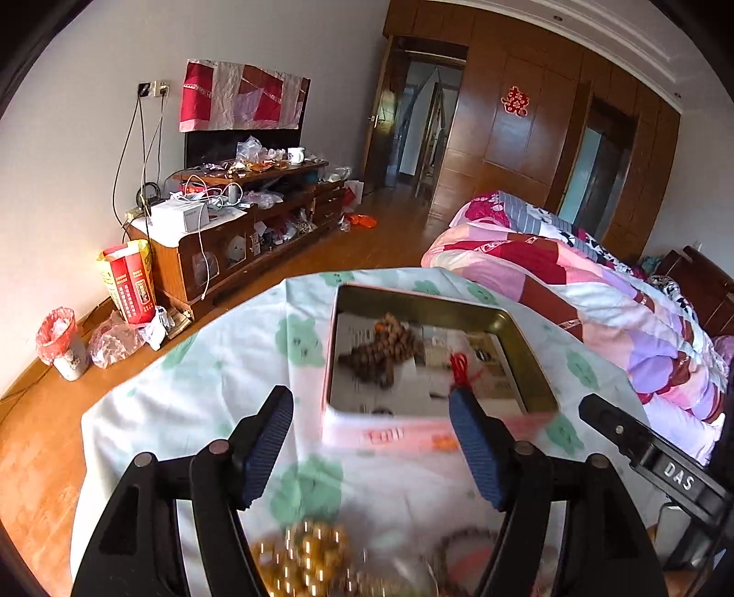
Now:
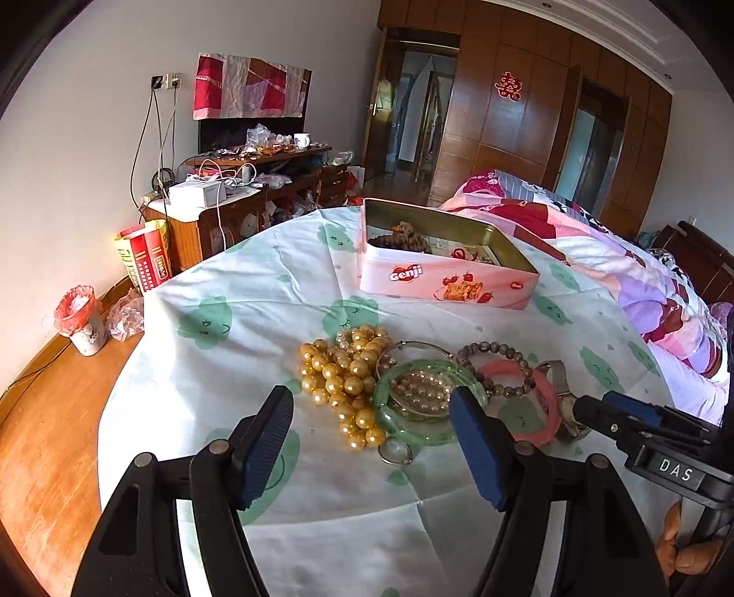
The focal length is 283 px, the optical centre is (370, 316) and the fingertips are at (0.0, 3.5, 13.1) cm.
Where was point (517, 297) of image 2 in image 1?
[524, 430]
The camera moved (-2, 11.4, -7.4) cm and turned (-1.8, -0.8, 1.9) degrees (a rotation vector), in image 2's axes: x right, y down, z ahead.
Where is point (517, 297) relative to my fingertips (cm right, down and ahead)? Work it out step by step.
Match in image 1: (524, 430)
Lens distortion: too large to triangulate
Estimated depth ≈ 28.0 cm
Right of the camera ≈ 16.1 cm
Down from the camera ≈ -2.1 cm
Offset = (right, down, depth) − fingertips = (16.1, -2.1, 28.0) − (0.0, 3.5, 13.1) = (16.1, -5.6, 14.9) cm
Between the fingers? no
